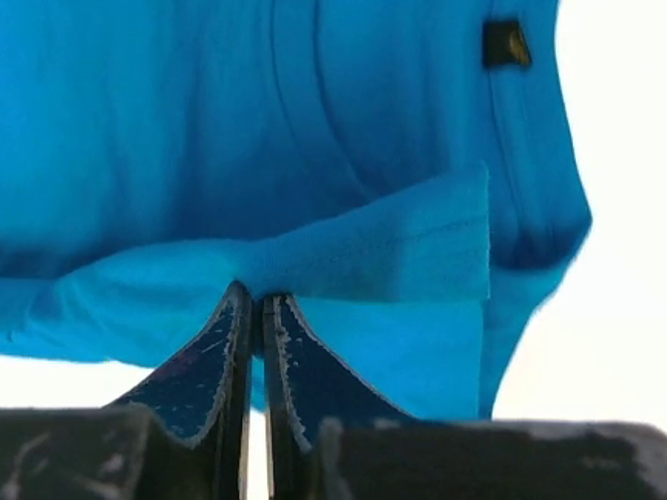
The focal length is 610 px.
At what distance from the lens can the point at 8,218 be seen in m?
0.25

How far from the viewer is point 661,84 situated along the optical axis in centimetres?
21.2

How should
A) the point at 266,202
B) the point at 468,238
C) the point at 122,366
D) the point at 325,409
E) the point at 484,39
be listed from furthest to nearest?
the point at 122,366 > the point at 266,202 > the point at 484,39 > the point at 468,238 > the point at 325,409

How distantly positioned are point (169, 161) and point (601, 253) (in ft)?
0.56

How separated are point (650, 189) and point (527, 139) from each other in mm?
50

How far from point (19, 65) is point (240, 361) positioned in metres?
0.19

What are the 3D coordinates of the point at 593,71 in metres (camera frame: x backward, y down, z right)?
(-0.211, -0.061, 0.089)

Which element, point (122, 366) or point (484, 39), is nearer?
point (484, 39)

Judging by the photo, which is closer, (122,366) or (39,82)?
(39,82)

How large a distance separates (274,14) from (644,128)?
0.14m

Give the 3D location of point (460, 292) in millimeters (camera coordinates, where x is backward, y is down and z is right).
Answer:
(-163, 11, 33)

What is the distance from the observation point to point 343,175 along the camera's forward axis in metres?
0.23

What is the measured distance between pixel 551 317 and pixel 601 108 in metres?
0.08

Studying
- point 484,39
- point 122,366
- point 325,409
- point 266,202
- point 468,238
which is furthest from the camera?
point 122,366

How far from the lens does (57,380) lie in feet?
0.95

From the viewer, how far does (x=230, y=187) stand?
9.26 inches

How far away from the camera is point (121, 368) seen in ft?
0.92

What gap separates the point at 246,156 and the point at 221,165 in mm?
11

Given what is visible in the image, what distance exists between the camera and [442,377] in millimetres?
228

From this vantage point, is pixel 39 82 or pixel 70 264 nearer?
pixel 39 82

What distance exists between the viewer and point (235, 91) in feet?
0.72

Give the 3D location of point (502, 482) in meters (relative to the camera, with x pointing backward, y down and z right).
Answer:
(-0.034, 0.012, 0.009)

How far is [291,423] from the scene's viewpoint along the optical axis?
0.07 metres
